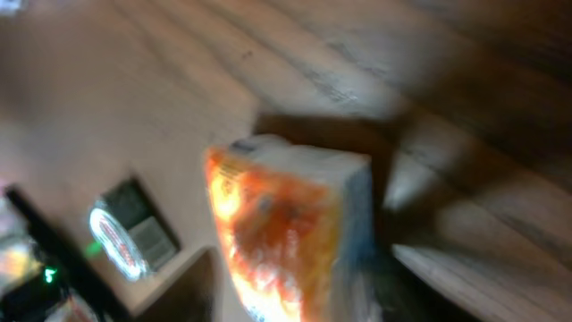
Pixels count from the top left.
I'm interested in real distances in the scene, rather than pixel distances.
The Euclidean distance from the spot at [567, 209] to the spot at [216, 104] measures eleven centimetres.
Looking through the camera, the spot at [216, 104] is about twelve centimetres away.
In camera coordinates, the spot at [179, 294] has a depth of seven centimetres.
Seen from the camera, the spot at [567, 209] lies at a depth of seven centimetres.
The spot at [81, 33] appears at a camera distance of sixteen centimetres.
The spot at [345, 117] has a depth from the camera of nine centimetres.
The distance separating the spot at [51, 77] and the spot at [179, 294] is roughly twenty-three centimetres.
